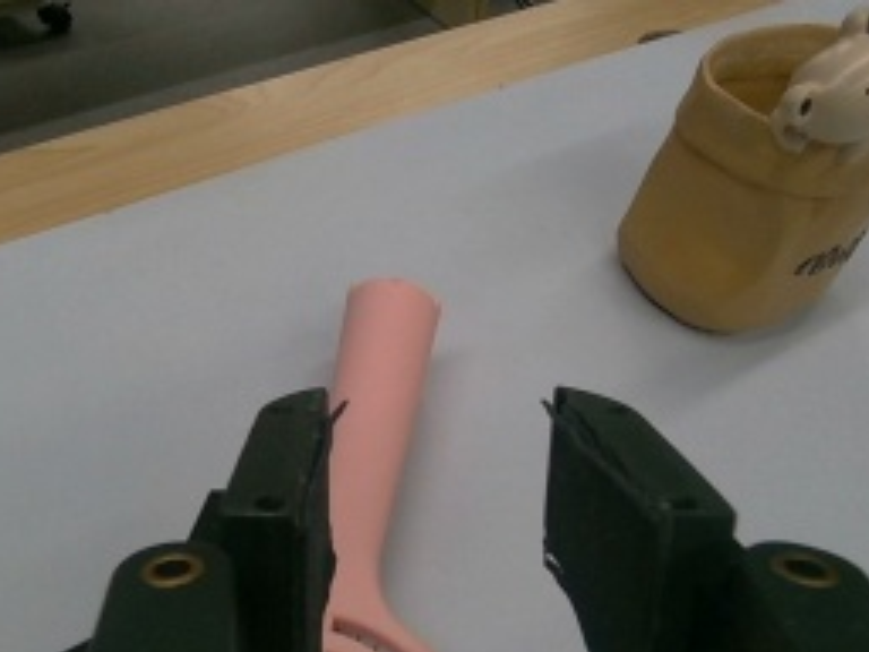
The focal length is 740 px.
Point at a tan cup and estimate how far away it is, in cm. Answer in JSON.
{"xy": [751, 215], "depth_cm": 23.1}
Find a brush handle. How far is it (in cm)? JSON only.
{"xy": [392, 314], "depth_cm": 22.0}
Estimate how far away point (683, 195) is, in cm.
24.5
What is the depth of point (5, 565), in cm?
20.8
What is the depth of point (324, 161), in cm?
32.9
